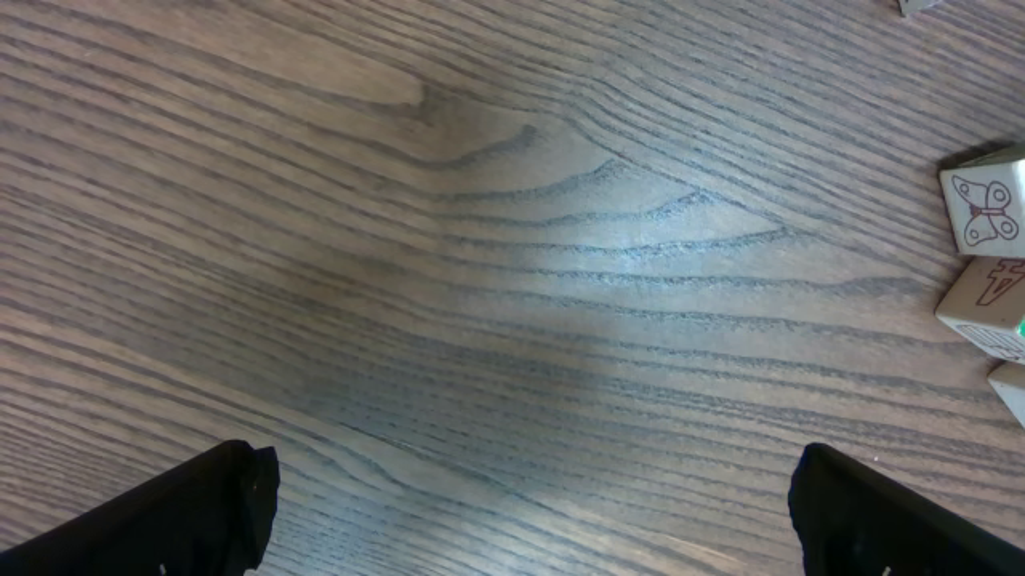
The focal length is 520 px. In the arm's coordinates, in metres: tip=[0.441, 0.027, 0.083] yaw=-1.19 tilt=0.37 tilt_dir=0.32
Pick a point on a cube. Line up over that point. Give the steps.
Cube: pixel (984, 184)
Going straight down, the gripper lands at: (505, 363)
Offset right in the picture ≈ 0.150 m
Offset up in the picture ≈ 0.062 m
Picture right, in the arm's axes = (cos(yaw), sin(yaw)) = (cos(-1.19), sin(-1.19)) = (0.372, -0.928)
Picture up, in the arm's axes = (-sin(yaw), cos(yaw)) = (0.928, 0.372)
Move = offset right × picture right + offset up × picture up = 0.150 × (0.372, -0.928) + 0.062 × (0.928, 0.372) = (0.113, -0.116) m
New position = tip + move = (0.441, 0.027) + (0.113, -0.116) = (0.554, -0.089) m
Length of the move = √(0.113² + (-0.116)²) = 0.162 m
Lined up to begin with (within 0.02 m)? 0.162 ≥ 0.02, so no
